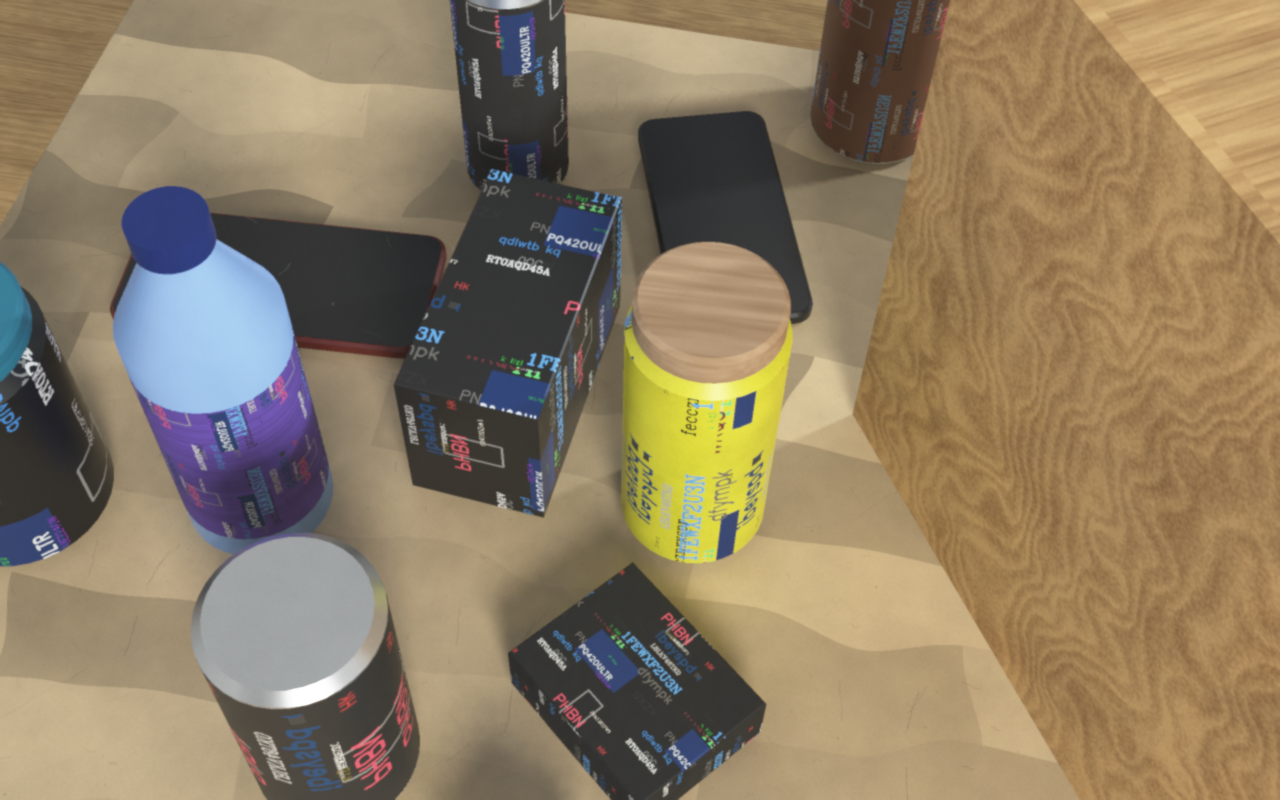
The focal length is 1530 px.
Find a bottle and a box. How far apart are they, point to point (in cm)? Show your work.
Bottle: at (219, 376), depth ~ 56.2 cm
Box: at (512, 343), depth ~ 63.6 cm
Offset across the image ~ 10.3 cm
Depth offset = 63.6 - 56.2 = 7.4 cm
Distance = sqrt(offset across the image**2 + depth offset**2) = sqrt(10.3**2 + 7.4**2) = 12.7 cm
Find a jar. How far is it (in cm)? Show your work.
Location: (702, 398)
Edges: (623, 400), (781, 404)
Apparent size = sqrt((781 - 623)**2 + (404 - 400)**2) = 158 px
Real size ~ 6.1 cm
Depth = focal length * real size / apparent size = 1530 * 6.1 / 158 = 59.1 cm
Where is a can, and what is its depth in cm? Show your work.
Location: (308, 669)
Edges: (215, 696), (399, 651)
Apparent size = sqrt((399 - 215)**2 + (696 - 651)**2) = 189 px
Real size ~ 6.4 cm
Depth = focal length * real size / apparent size = 1530 * 6.4 / 189 = 51.8 cm
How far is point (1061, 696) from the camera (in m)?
0.60
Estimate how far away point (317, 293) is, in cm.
73.9
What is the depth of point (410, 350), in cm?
63.2
